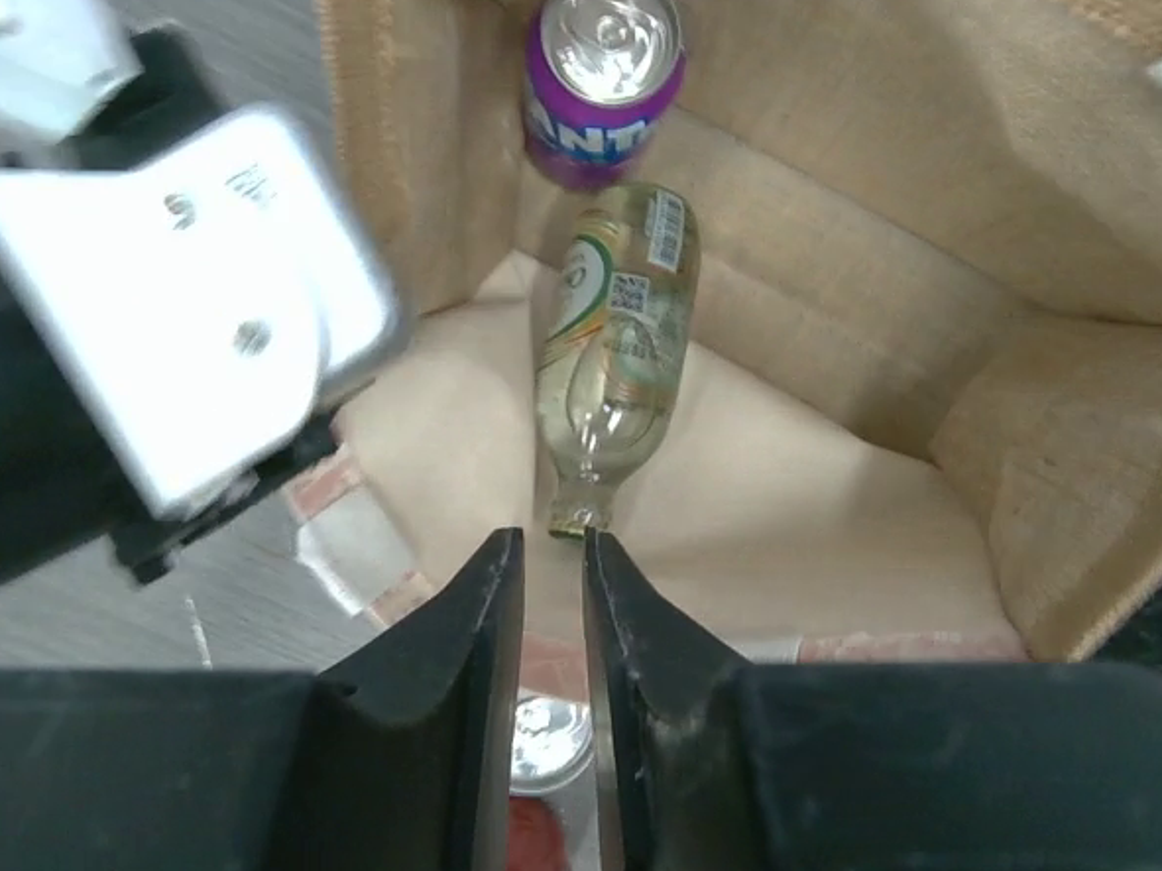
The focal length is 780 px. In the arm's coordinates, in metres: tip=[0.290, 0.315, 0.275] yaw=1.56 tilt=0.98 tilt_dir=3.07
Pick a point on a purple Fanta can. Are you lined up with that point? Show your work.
Purple Fanta can: at (606, 71)
Where the gripper would land if lowered straight down: (519, 534)
Gap right in the picture ≈ 0.030 m
Gap up in the picture ≈ 0.176 m
Picture right, in the arm's axes = (cos(yaw), sin(yaw)) = (cos(1.56), sin(1.56)) = (0.011, 1.000)
Picture up, in the arm's axes = (-sin(yaw), cos(yaw)) = (-1.000, 0.011)
Move = gap right × picture right + gap up × picture up = 0.030 × (0.011, 1.000) + 0.176 × (-1.000, 0.011) = (-0.176, 0.032) m
Target = tip + move = (0.290, 0.315) + (-0.176, 0.032) = (0.114, 0.347) m
Distance to move = √((-0.176)² + 0.032²) = 0.179 m
Lined up (within 0.02 m)? 0.179 ≥ 0.02, so no
